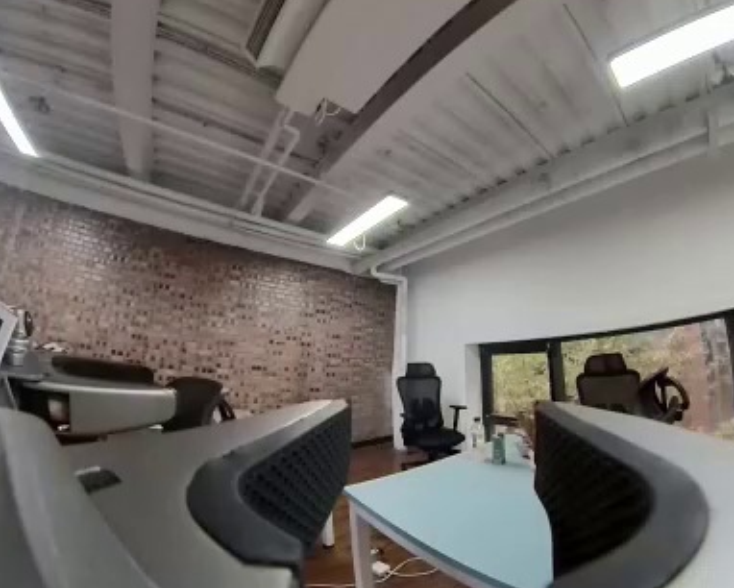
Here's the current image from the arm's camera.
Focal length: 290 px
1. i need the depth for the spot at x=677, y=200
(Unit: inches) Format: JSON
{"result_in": 56.5}
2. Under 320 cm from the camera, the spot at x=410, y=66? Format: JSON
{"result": true}
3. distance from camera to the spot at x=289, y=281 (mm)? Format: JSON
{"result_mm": 4084}
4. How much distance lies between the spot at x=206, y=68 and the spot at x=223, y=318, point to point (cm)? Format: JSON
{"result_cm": 276.6}
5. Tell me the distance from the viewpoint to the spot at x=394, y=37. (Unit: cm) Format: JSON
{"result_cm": 107.9}
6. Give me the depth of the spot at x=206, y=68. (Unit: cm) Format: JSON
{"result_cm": 166.1}
